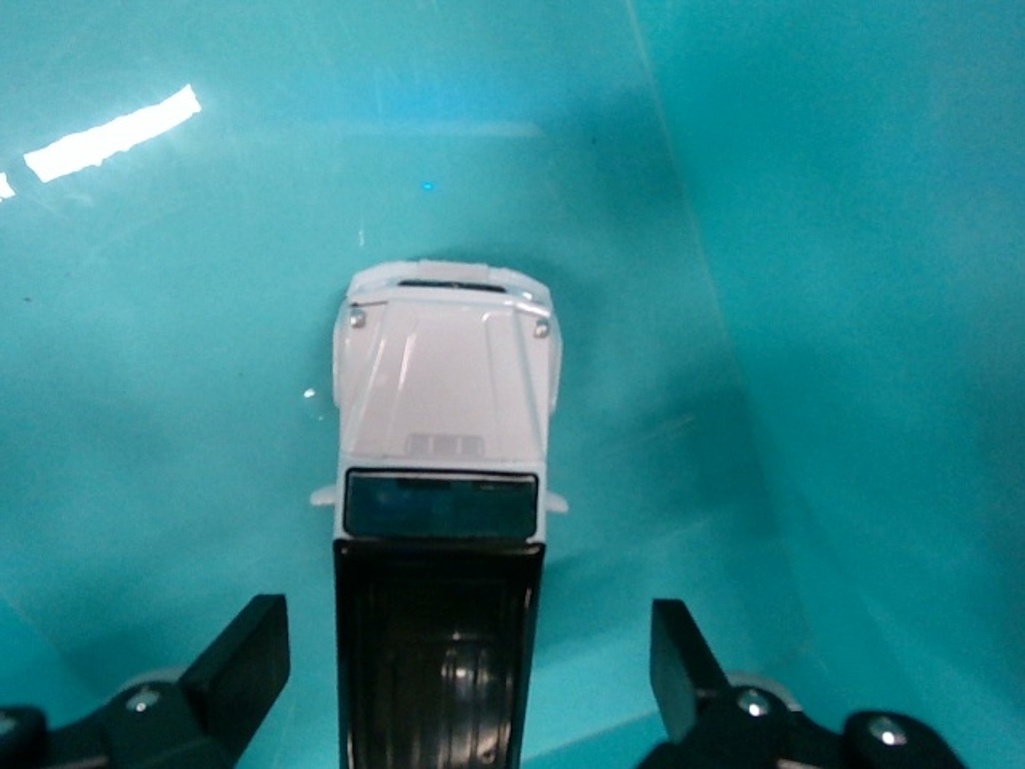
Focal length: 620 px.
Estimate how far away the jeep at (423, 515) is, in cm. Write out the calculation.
Physical size ~ 4.4 cm
Opposite edges: (333, 515), (545, 515)
Size in the image = 545 - 333 = 212 px
Distance from the camera = focal length * physical size / size in the image = 620 * 4.4 / 212 = 12.9 cm
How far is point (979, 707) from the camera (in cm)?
13.8
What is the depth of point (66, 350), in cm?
15.8
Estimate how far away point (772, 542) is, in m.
0.204
